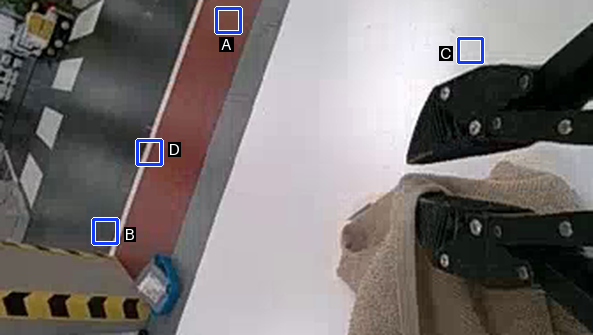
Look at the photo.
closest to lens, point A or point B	point A
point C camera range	0.32 metres
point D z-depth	2.85 metres
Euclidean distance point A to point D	1.13 metres
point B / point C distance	3.31 metres
